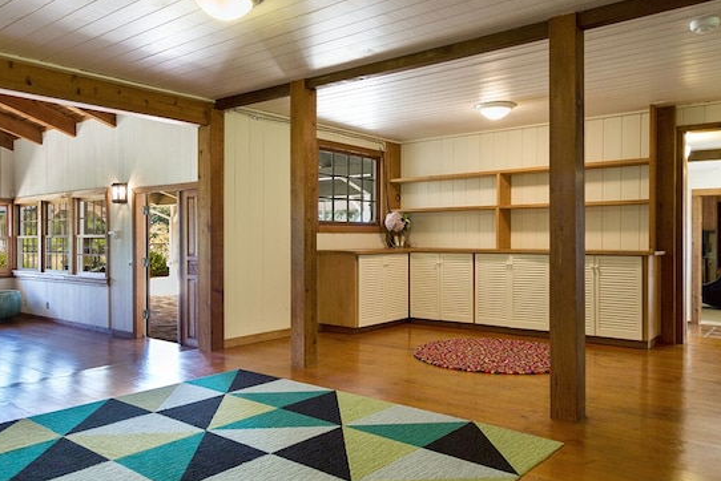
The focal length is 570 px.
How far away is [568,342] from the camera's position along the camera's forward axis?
347 centimetres

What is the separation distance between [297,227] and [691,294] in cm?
599

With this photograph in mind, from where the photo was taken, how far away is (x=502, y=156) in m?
7.26

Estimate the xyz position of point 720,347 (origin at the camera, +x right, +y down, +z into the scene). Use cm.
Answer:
(372, 111, 586)

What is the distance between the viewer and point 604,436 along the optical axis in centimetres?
323

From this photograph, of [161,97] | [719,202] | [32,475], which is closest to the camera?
[32,475]

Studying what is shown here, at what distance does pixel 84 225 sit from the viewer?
7772 millimetres

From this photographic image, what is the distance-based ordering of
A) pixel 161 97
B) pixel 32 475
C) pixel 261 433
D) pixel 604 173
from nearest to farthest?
pixel 32 475, pixel 261 433, pixel 161 97, pixel 604 173

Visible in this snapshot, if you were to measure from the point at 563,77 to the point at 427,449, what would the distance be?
2318 mm

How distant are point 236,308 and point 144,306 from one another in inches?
61.1

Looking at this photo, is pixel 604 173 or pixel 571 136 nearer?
pixel 571 136

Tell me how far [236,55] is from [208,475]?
298 cm

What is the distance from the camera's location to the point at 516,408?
3748 millimetres

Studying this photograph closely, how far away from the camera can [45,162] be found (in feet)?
27.2

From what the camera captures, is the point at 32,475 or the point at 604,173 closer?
the point at 32,475

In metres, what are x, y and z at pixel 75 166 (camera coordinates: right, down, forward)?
(-3.92, -1.01, 7.78)

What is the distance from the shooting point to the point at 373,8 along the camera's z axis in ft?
11.2

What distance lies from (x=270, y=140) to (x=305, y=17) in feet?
9.65

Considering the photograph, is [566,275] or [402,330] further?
[402,330]

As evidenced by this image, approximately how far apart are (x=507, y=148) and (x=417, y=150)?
1376 mm

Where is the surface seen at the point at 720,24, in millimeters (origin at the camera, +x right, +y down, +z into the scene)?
(2350, -1412, 3681)

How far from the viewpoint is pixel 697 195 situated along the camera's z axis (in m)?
8.70

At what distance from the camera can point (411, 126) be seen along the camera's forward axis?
714cm
